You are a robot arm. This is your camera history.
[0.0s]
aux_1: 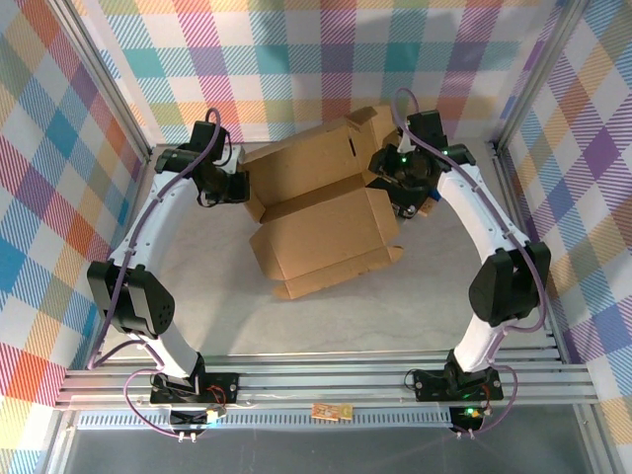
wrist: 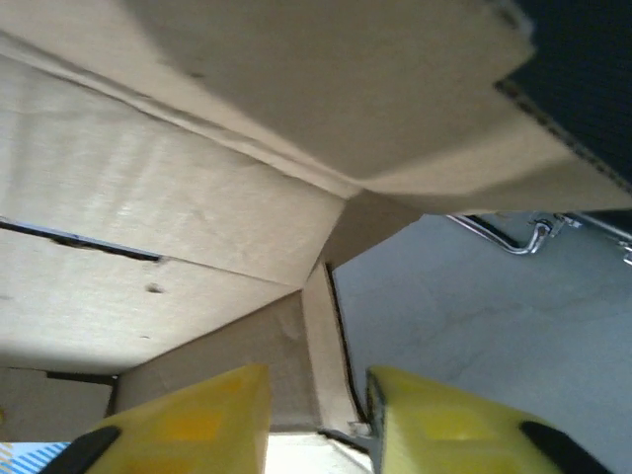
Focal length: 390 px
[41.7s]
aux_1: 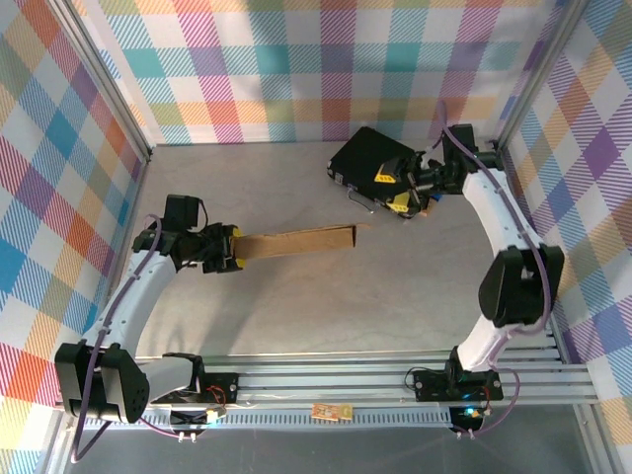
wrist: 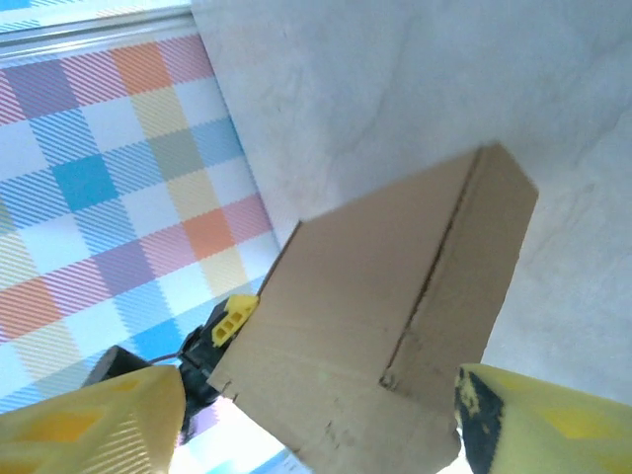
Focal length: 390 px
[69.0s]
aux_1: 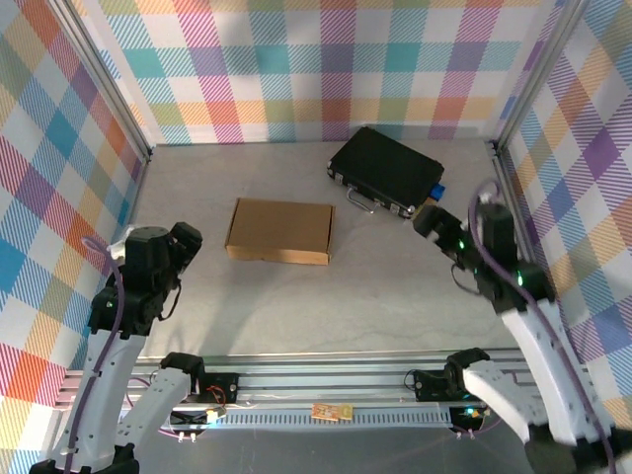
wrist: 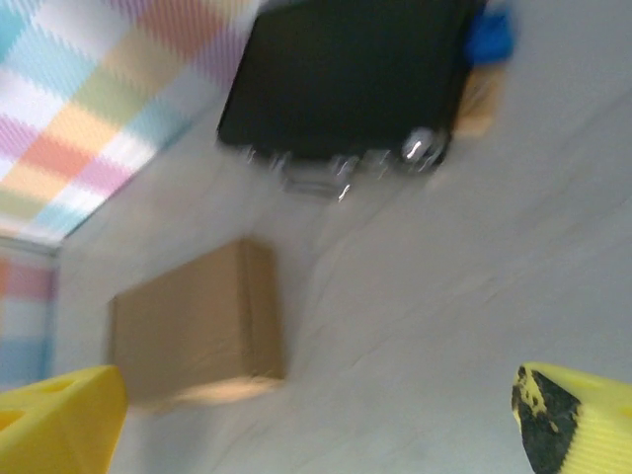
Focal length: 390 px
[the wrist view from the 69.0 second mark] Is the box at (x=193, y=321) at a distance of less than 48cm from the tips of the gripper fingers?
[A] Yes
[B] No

A

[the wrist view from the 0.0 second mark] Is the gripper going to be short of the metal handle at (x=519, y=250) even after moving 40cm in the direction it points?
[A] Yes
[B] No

B

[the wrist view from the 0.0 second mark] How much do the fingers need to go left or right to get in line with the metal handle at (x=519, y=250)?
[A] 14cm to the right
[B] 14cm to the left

A

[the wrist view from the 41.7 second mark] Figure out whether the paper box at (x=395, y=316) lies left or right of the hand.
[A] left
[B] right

B

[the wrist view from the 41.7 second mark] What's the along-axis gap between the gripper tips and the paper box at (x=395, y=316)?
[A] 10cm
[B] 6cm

A

